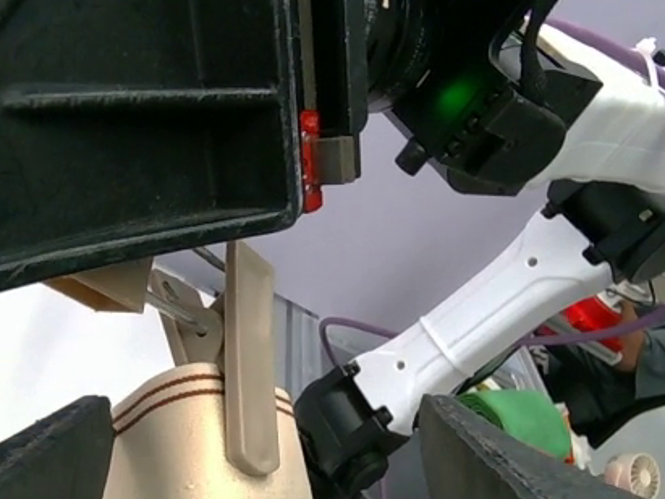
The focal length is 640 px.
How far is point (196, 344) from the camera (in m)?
0.151
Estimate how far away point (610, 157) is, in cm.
32.5
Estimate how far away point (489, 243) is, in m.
0.751
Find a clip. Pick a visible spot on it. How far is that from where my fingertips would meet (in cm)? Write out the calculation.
Where the fingertips would meet: at (264, 405), depth ≈ 14.9 cm
Clip: at (249, 363), depth ≈ 14.6 cm
Ahead = object depth − fingertip depth = 14.6 − 14.9 = -0.3 cm
Right of the fingertips ≈ -0.3 cm
Down from the fingertips ≈ -1.0 cm
Distance = √(ahead² + right² + down²) = √((-0.3)² + (-0.3)² + (-1.0)²) = 1.1 cm
